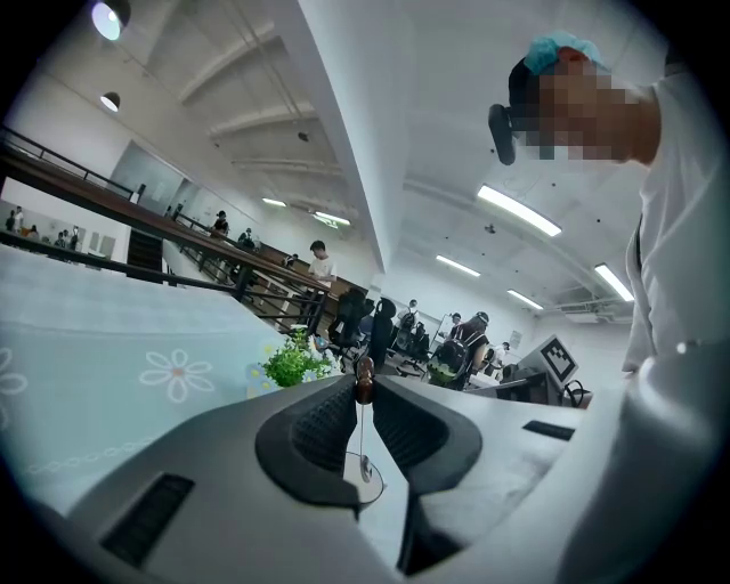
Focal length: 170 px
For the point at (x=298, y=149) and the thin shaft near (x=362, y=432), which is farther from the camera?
the point at (x=298, y=149)
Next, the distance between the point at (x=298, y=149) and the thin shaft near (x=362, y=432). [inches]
185.0 in
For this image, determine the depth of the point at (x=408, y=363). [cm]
429.4 cm
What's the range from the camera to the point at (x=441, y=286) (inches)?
203.3 in
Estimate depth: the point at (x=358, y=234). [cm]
571.4 cm
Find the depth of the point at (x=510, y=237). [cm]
288.0 cm
